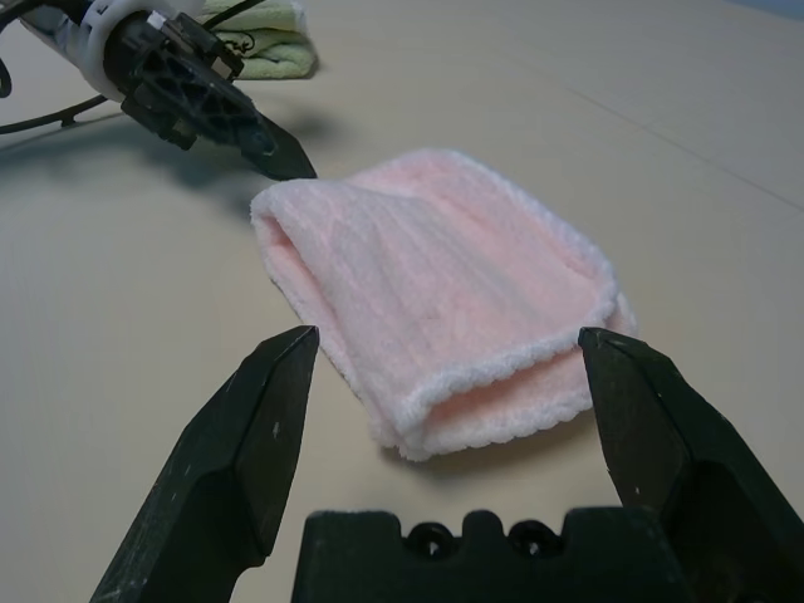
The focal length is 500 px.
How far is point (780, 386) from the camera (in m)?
0.25
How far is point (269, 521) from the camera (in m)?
0.09
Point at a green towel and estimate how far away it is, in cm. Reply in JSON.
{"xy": [269, 37], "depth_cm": 49.3}
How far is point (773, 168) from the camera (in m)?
0.43
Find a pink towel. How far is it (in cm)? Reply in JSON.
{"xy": [447, 289], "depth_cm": 22.8}
